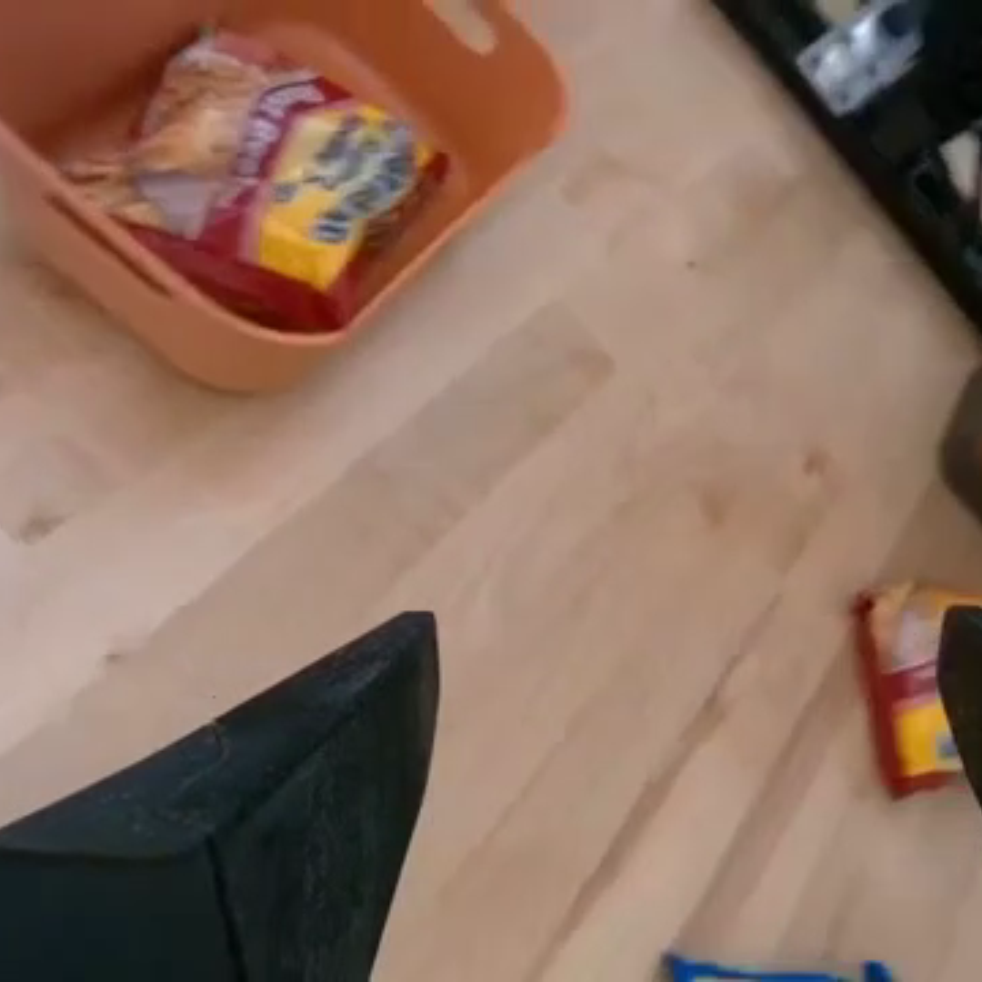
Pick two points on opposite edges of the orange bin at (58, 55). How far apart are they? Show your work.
Physical size ≈ 19.9 cm
Edge pixels: (9, 196), (489, 196)
Size in pixels = 489 − 9 = 480 px
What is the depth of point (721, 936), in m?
0.38
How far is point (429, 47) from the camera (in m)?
0.40
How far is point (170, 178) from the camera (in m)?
0.31
